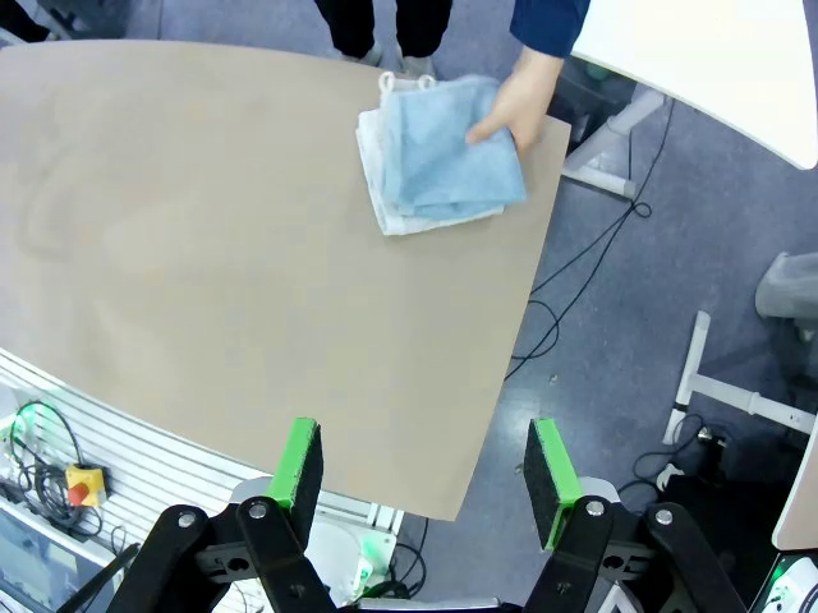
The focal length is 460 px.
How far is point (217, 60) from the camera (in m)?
0.601
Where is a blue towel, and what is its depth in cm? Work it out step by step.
Pixel: (439, 178)
Opposite edges: (384, 164), (512, 138)
Apparent size = sqrt((512 - 384)**2 + (164 - 138)**2) = 131 px
Physical size ~ 15.8 cm
Distance = focal length * physical size / apparent size = 460 * 15.8 / 131 = 55.5 cm
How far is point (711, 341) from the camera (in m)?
1.494
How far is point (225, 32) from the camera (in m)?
1.459
